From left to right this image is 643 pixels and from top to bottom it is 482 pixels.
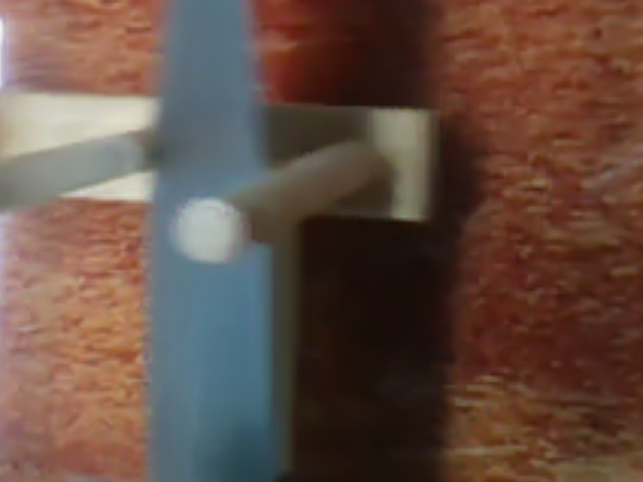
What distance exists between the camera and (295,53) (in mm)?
282

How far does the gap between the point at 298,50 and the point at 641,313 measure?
0.085 meters

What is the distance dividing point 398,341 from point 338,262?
2.0 centimetres

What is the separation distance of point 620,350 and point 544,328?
0.015 m

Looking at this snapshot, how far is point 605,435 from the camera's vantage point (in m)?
0.276

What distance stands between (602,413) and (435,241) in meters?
0.046

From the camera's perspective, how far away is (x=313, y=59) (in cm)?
28.1

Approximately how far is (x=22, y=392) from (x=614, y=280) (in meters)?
0.131

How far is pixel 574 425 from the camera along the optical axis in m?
0.278

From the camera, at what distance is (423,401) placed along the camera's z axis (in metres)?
0.285

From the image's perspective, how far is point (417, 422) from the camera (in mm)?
285

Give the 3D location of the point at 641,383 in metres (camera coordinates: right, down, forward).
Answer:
(0.061, 0.027, 0.273)

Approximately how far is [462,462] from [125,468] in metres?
0.073

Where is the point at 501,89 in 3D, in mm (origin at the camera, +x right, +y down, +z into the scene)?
(36, -30, 273)

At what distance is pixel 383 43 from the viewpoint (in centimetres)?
27.7

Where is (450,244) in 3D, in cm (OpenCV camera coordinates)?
(2.6, 0.0, 27.9)

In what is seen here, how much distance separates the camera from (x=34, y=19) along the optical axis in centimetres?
29.5

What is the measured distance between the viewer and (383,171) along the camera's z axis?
272 mm
